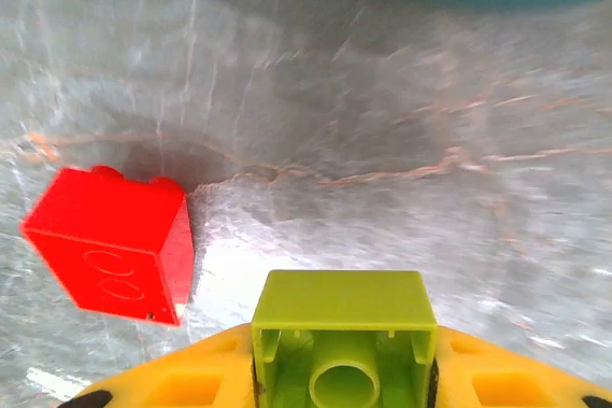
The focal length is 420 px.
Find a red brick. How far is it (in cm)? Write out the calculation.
Pixel: (107, 251)
Edges: (22, 224), (193, 256)
Apparent size = sqrt((193 - 22)^2 + (256 - 224)^2) = 174 px
Actual size ≈ 4.4 cm
Distance from the camera = focal length * actual size / apparent size = 420 * 4.4 / 174 = 10.6 cm
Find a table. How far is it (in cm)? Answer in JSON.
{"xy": [484, 204], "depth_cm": 13.4}
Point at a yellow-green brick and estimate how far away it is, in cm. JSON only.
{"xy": [344, 305], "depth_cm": 8.3}
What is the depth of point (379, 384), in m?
0.082
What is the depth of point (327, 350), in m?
0.083
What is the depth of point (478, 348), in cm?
7.9
